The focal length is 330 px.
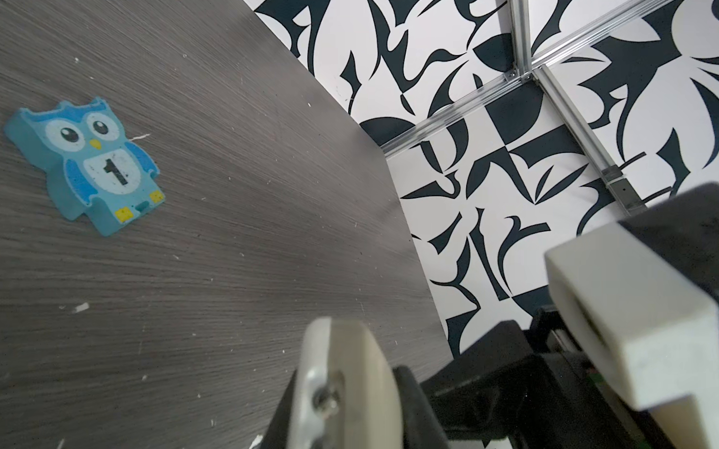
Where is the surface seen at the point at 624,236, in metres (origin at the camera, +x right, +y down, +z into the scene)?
(0.068, 0.003, 0.087)

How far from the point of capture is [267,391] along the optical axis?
24.9cm

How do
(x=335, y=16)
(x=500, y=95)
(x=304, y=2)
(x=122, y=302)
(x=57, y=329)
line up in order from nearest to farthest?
(x=57, y=329) → (x=122, y=302) → (x=304, y=2) → (x=335, y=16) → (x=500, y=95)

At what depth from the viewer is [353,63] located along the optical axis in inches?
26.74

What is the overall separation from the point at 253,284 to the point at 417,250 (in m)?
0.65

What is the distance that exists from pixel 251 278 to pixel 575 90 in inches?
34.26

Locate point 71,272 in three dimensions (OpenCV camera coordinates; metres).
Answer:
(-0.148, 0.022, 0.164)

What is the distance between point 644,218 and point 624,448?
0.254 feet

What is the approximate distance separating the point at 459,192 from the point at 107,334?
808 millimetres

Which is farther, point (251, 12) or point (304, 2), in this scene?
point (304, 2)

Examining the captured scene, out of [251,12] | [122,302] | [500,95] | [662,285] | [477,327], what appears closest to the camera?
[662,285]

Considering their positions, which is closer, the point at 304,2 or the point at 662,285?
the point at 662,285

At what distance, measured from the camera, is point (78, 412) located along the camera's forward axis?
0.490 feet

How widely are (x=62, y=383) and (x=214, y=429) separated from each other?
3.43 inches

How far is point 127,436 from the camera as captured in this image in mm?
163

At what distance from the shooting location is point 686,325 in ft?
0.23

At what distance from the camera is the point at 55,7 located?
0.20 metres

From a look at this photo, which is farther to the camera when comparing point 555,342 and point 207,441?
point 207,441

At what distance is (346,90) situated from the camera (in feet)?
2.41

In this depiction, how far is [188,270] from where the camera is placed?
0.739 feet

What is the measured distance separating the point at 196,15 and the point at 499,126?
745 mm

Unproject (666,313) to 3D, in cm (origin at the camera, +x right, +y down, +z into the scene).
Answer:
(6.5, 1.7, 7.2)

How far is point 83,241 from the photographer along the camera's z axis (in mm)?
173
